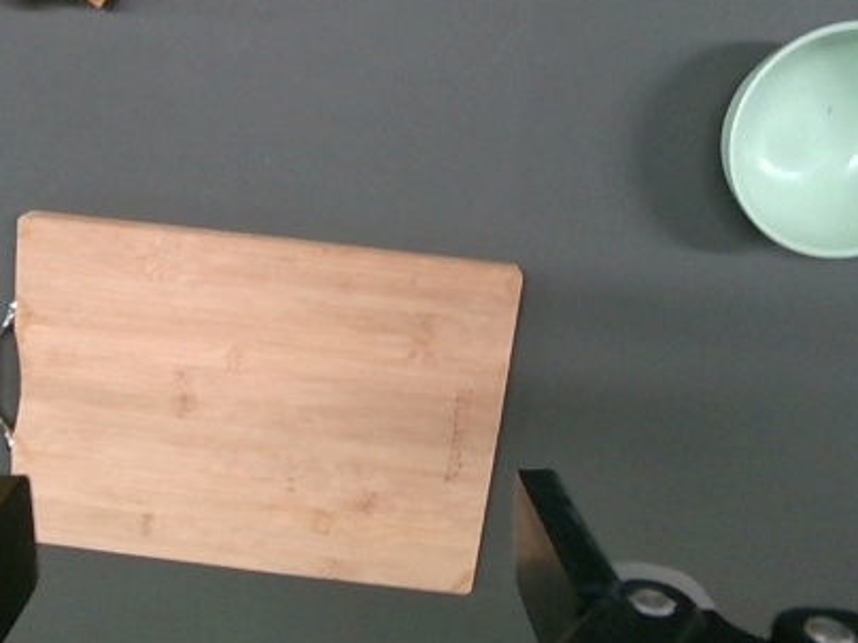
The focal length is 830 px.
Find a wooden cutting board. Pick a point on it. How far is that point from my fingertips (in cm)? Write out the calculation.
Where the fingertips would meet: at (277, 525), depth ≈ 16.4 cm
Wooden cutting board: at (277, 406), depth ≈ 55.4 cm
Forward = object depth − fingertip depth = 55.4 − 16.4 = 39.0 cm
Right of the fingertips ≈ -2.5 cm
Down from the fingertips ≈ 6.7 cm
Distance = √(forward² + right² + down²) = √(39.0² + (-2.5)² + 6.7²) = 39.7 cm
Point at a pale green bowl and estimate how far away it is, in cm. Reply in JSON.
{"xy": [844, 147], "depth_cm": 51.0}
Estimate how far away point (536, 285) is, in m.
0.541
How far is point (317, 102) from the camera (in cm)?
52.4
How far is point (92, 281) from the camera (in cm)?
54.4
